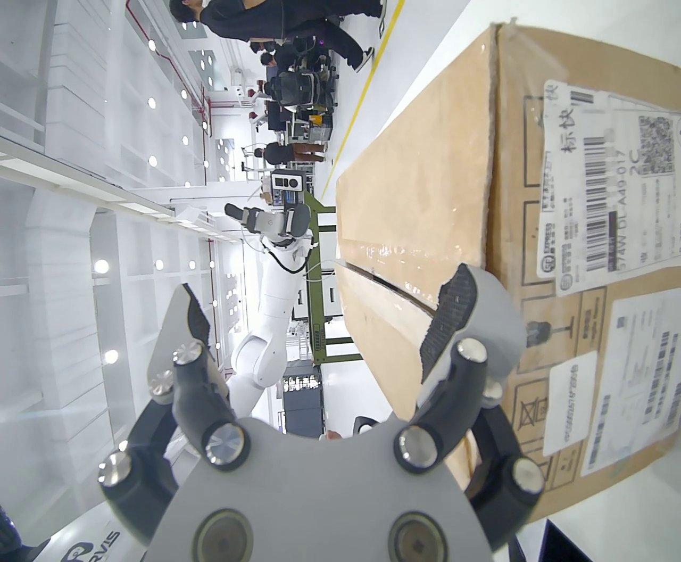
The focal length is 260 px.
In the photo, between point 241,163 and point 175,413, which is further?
point 241,163

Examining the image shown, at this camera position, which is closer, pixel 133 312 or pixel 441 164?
pixel 441 164

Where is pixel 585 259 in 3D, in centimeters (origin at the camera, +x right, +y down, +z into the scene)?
(9.3, -0.3, 8.6)

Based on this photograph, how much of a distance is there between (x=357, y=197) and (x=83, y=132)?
17.334ft

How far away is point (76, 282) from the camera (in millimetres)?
3815

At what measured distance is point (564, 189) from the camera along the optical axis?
3.23 inches

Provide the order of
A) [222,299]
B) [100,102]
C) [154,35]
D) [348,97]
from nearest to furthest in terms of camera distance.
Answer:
[348,97], [100,102], [154,35], [222,299]

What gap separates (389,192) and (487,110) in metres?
0.092

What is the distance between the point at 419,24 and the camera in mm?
1442

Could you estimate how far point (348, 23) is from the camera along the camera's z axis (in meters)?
2.745

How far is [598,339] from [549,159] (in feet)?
0.244

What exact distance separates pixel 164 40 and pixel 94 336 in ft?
19.549

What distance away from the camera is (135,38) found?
4.227 meters

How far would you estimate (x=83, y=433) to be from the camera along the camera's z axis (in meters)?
3.594

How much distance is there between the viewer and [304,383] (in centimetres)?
535.7

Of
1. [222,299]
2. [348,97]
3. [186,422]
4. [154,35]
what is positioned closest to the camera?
[186,422]

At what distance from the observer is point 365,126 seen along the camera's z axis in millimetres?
2535

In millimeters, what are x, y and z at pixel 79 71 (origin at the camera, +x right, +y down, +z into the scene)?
(-3635, -2828, 3199)

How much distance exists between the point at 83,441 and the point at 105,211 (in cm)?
385.7

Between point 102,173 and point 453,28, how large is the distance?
17.827 feet

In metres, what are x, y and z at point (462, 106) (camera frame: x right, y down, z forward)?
(0.050, -0.062, 0.094)

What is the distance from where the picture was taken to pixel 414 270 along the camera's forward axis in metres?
0.148

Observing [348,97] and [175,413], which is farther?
[348,97]
